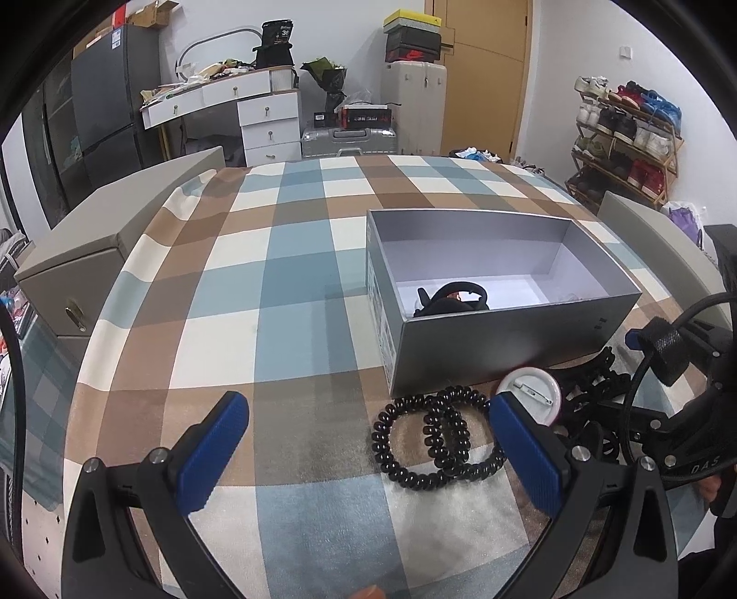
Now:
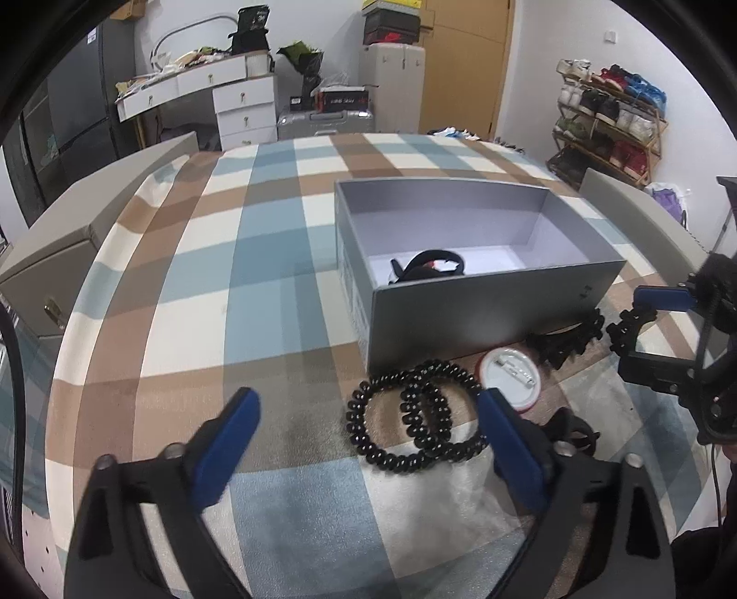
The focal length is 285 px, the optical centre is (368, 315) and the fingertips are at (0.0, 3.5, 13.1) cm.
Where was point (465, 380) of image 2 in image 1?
[484, 406]
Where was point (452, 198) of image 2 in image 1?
[478, 229]
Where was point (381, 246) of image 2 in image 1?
[409, 273]
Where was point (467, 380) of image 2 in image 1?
[485, 405]
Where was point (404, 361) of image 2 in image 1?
[427, 386]
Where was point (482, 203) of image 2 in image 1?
[506, 234]
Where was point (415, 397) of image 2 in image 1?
[437, 421]
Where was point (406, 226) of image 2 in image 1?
[433, 255]
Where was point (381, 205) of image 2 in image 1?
[410, 234]
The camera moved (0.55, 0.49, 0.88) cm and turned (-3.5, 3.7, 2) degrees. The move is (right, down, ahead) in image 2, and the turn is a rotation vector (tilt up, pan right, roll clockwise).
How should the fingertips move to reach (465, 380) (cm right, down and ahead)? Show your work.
Same point in image 1: (484, 406)
Lens distortion: small
Corrected for the turn = (484, 406) rotated by (3.5, -3.7, -2) degrees = (464, 382)
Parallax in y = 382 - 380 = 2 px, too small to triangulate
Depth by eye ~ 13.8 cm
Right of the camera ~ 5.0 cm
Down from the camera ~ 3.4 cm
From the fingertips = (right, down, depth) - fingertips = (5.0, 3.4, 13.8) - (0.0, 3.5, 13.1) = (5.0, -0.1, 0.7) cm
Between the fingers? no
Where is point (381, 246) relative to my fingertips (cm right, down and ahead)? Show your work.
Same point in image 1: (409, 273)
Lens distortion: small
Corrected for the turn = (409, 273) rotated by (3.5, -3.7, -2) degrees = (389, 254)
Parallax in x = 389 - 381 = 8 px, too small to triangulate
Depth by eye ~ 20.1 cm
Right of the camera = (x - centre x) * depth / focal length = (381 - 368) * 20.1 / 285 = 0.9 cm
Down from the camera = (y - centre y) * depth / focal length = (246 - 315) * 20.1 / 285 = -4.9 cm
From the fingertips = (right, down, depth) - fingertips = (0.9, -4.9, 20.1) - (0.0, 3.5, 13.1) = (0.9, -8.4, 7.0) cm
Between the fingers? no
